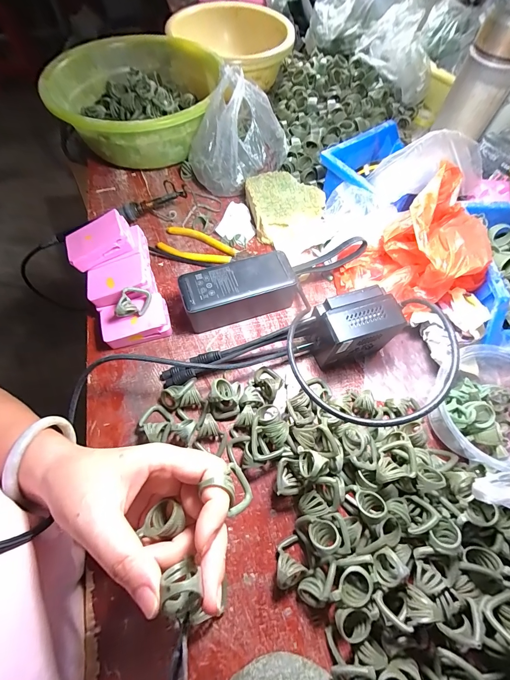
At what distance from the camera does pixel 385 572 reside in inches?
9.33

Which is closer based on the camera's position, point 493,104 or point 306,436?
point 306,436

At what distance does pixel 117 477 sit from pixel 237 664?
0.598 feet

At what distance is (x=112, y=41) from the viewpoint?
517 millimetres

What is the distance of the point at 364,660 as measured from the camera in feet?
0.723

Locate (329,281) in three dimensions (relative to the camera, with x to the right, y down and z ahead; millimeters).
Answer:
(100, -78, 405)

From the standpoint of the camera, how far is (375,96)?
0.535m

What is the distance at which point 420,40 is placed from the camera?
1.833ft

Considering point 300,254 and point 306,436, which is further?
point 300,254

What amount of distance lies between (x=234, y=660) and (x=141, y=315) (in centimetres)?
31.4

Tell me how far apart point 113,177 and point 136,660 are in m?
0.587

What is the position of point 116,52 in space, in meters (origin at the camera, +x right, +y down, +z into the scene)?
(-0.235, -0.487, 0.516)

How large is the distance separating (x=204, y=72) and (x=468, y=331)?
2.000 ft

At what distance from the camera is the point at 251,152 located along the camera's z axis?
1.424 feet

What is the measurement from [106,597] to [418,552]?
25.8cm

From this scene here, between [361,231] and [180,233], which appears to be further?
[180,233]

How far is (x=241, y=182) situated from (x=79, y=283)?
1158 mm

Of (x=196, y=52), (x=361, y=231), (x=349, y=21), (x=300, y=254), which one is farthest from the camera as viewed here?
(x=349, y=21)

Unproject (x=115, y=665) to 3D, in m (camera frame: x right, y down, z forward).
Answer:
(-0.106, 0.248, 0.231)

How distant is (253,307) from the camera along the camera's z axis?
357 millimetres

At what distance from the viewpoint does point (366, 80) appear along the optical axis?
0.556 metres

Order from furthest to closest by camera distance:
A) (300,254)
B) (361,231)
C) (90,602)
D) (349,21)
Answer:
(349,21) → (300,254) → (361,231) → (90,602)

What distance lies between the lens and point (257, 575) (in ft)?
0.847
